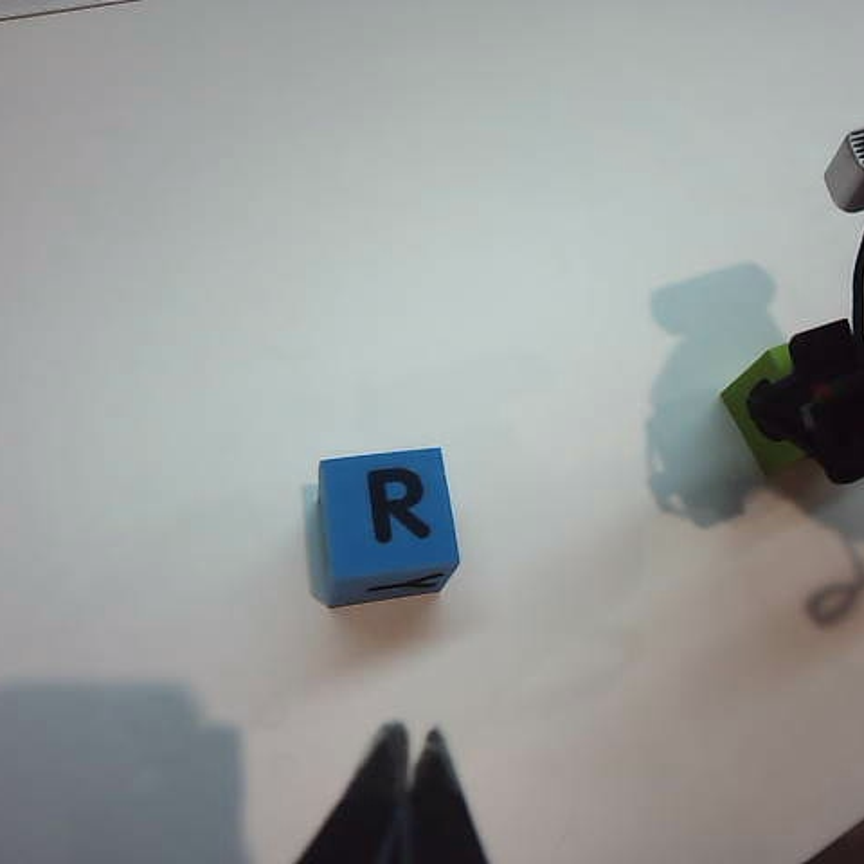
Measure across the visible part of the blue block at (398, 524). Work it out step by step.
Real size ≈ 5.1 cm
Edge pixels: (324, 534), (451, 517)
Size in the image = √((451 − 324)² + (534 − 517)²) = 128 px
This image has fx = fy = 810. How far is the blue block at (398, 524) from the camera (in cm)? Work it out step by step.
Distance from the camera = focal length × real size ÷ size in the image = 810 × 5.1 ÷ 128 = 32.3 cm
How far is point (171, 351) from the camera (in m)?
0.387
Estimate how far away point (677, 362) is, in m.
0.449
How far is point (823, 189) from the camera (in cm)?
52.9
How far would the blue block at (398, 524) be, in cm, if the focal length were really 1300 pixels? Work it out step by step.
Distance from the camera = focal length × real size ÷ size in the image = 1300 × 5.1 ÷ 128 = 51.8 cm
